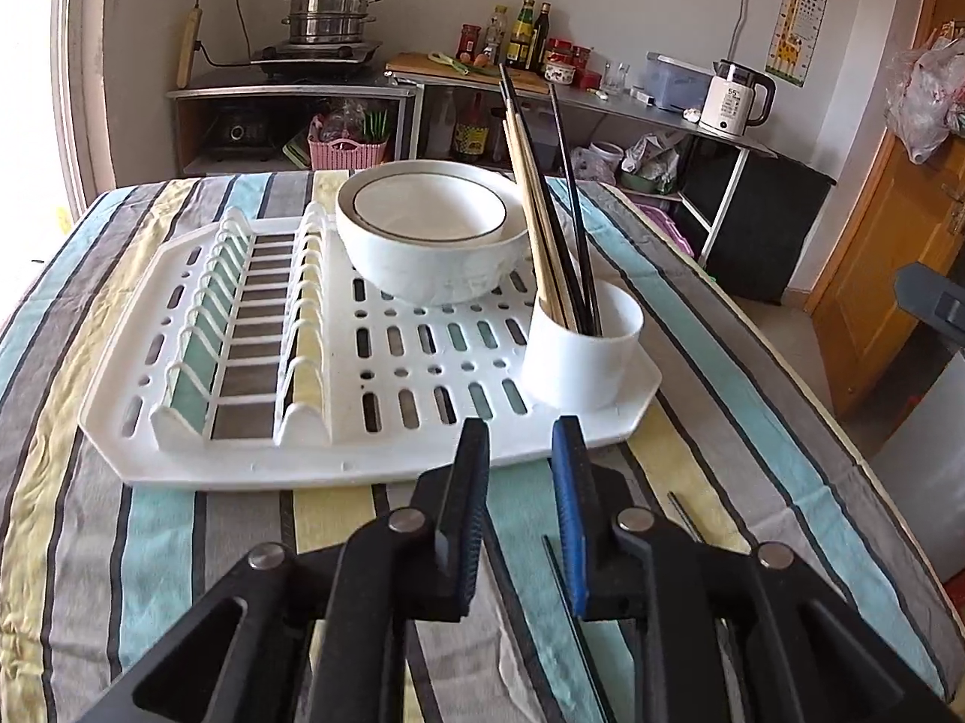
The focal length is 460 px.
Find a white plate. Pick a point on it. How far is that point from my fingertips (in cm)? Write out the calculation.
Where the fingertips would meet: pixel (516, 432), depth ≈ 13.1 cm
White plate: pixel (431, 207), depth ≈ 37.2 cm
Ahead = object depth − fingertip depth = 37.2 − 13.1 = 24.1 cm
Right of the fingertips ≈ -7.1 cm
Down from the fingertips ≈ -12.1 cm
Distance = √(ahead² + right² + down²) = √(24.1² + (-7.1)² + (-12.1)²) = 27.9 cm
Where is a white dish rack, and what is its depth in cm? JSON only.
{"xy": [255, 366], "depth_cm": 26.8}
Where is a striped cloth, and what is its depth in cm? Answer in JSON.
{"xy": [726, 444], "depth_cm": 30.2}
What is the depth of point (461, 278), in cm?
30.8
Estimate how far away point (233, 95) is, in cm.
95.9
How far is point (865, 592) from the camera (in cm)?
20.2
